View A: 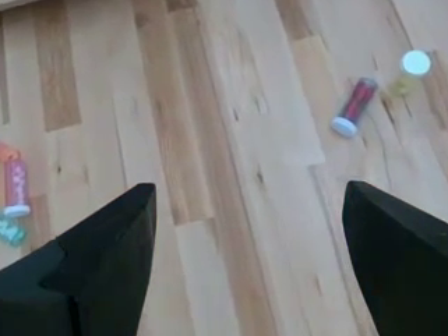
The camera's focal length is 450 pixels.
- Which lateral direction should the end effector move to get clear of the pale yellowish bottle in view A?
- Left.
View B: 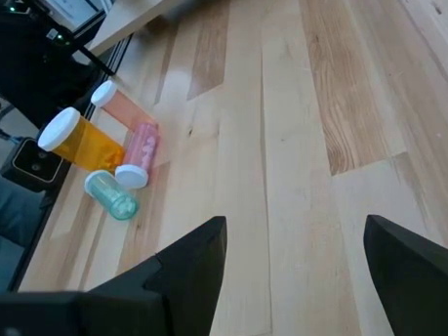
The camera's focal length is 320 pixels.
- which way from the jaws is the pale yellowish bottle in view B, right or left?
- Left.
